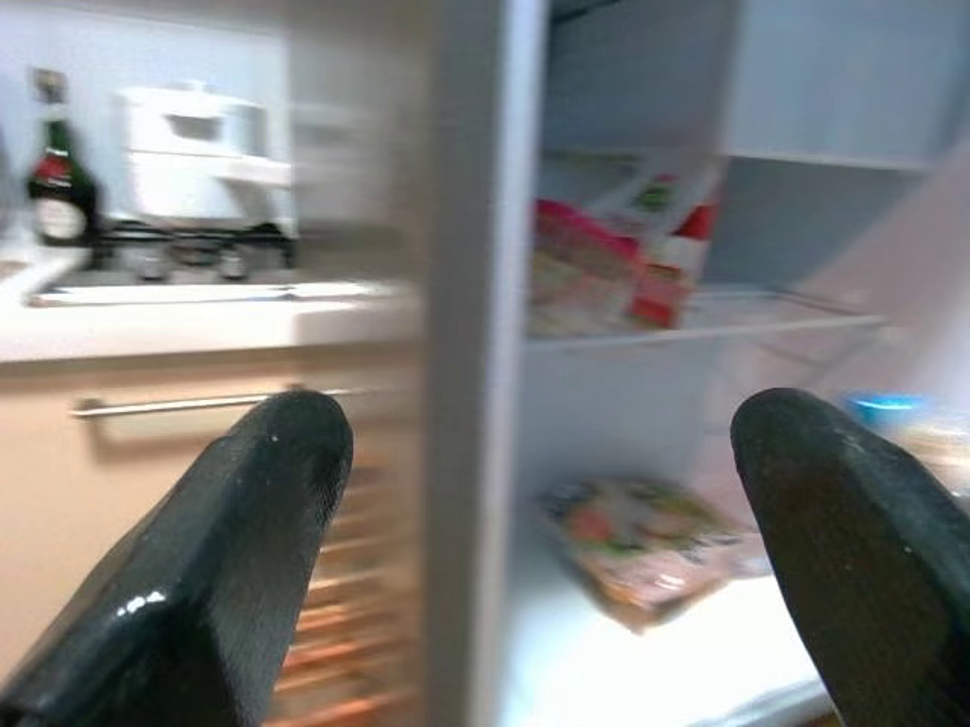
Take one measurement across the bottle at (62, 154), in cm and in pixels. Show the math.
Physical size ≈ 23.4 cm
Opposite edges: (62, 74), (62, 246)
Size in pixels = 246 − 74 = 172 px
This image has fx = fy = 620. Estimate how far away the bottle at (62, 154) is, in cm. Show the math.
Depth = focal length × physical size ÷ size in pixels = 620 × 23.4 ÷ 172 = 84.3 cm
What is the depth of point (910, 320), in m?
0.420
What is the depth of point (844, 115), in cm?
35.6
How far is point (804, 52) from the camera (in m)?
0.330
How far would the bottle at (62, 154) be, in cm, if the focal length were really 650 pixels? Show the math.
Depth = focal length × physical size ÷ size in pixels = 650 × 23.4 ÷ 172 = 88.4 cm
